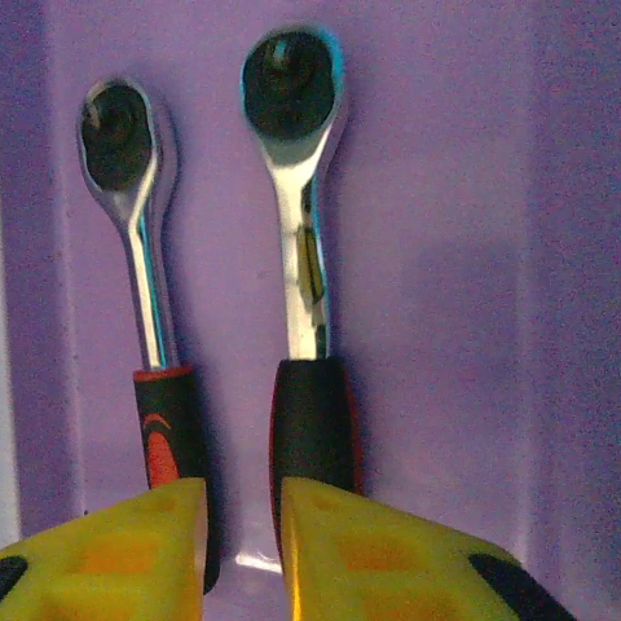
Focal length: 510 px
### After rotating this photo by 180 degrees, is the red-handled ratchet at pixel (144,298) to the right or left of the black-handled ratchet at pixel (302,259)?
Right

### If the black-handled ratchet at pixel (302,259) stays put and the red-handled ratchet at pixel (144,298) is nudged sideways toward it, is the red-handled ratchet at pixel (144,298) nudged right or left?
Right

